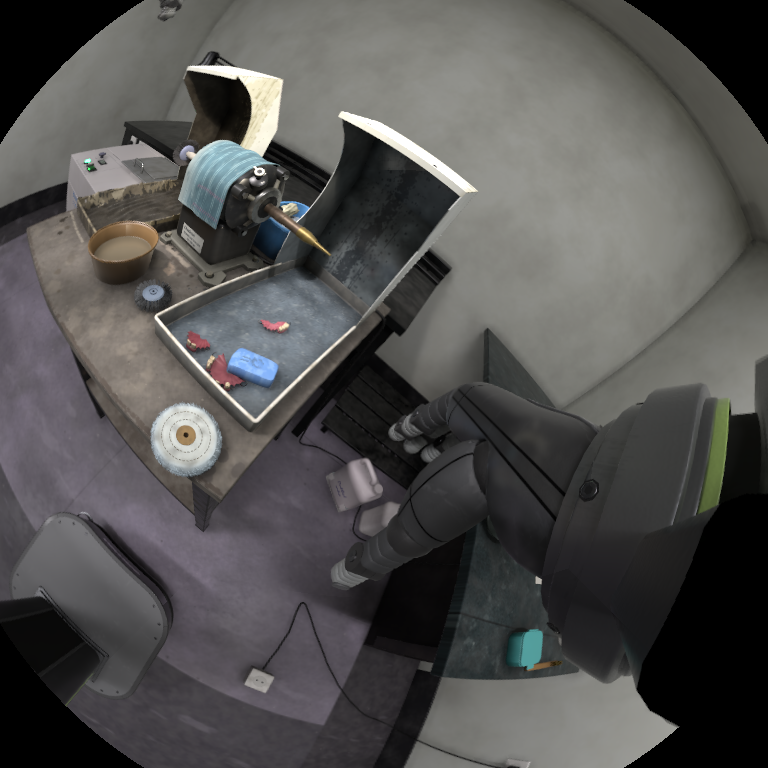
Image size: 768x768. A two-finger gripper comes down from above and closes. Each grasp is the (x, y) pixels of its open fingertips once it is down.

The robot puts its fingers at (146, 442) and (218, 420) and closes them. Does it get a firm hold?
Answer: Yes

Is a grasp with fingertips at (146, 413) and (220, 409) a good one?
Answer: No

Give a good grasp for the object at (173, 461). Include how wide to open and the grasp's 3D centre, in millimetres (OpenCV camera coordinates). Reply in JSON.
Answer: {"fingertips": [[147, 440], [225, 440]], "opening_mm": 90, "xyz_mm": [-207, 60, 230]}

